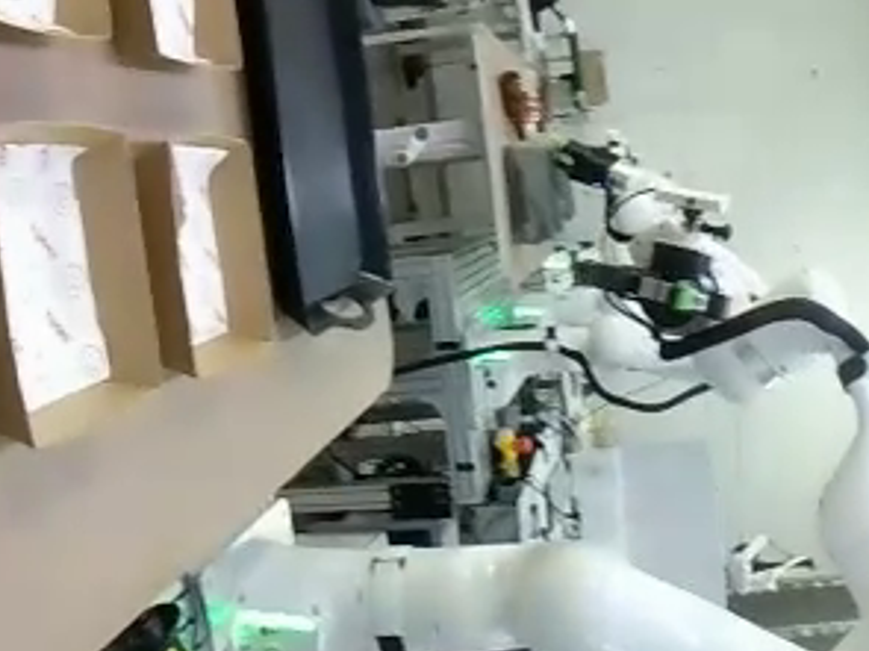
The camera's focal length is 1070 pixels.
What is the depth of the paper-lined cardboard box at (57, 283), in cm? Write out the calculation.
Actual span ≈ 15.6 cm
Opposite edges: (35, 125), (78, 434)
Span in pixels = sqrt((78 - 35)^2 + (434 - 125)^2) = 312 px
Distance = focal length * actual span / span in pixels = 1070 * 15.6 / 312 = 53.5 cm
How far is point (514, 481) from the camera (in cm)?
276.4
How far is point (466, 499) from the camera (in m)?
2.602
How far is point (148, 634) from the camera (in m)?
0.835
